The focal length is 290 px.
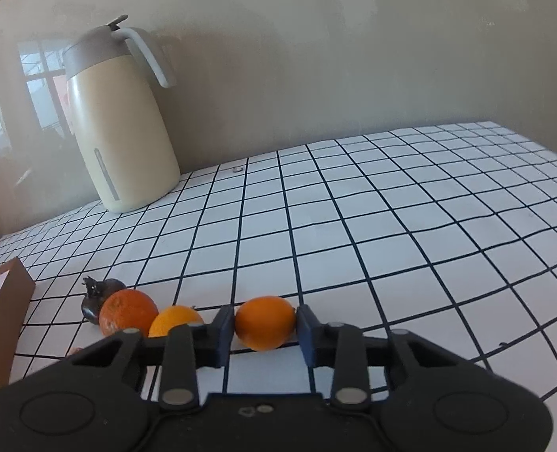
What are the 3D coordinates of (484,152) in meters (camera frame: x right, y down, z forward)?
(0.284, -0.105, 0.326)

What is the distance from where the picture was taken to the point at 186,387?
5.7cm

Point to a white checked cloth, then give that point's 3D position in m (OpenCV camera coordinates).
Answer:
(391, 231), at (0.092, 0.004, 0.228)

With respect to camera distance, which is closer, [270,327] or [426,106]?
[270,327]

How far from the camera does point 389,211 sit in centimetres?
25.4

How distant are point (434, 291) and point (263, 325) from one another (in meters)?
0.11

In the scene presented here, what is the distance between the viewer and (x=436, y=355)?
70mm

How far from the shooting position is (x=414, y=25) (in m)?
0.37

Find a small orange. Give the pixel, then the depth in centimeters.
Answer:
(265, 328), 12.9 centimeters

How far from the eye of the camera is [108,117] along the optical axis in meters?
0.32

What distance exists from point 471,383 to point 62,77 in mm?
620

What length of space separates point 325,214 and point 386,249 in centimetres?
7.6

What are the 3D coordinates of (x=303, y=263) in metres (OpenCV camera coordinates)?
(0.018, 0.028, 0.219)

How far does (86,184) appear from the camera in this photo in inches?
18.86

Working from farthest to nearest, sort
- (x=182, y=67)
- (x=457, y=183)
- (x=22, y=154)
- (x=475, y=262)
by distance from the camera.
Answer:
1. (x=22, y=154)
2. (x=182, y=67)
3. (x=457, y=183)
4. (x=475, y=262)

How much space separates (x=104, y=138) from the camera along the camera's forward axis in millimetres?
326

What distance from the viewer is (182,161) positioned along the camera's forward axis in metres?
0.47

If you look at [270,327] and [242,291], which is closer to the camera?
[270,327]

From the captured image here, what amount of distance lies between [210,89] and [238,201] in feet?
0.71
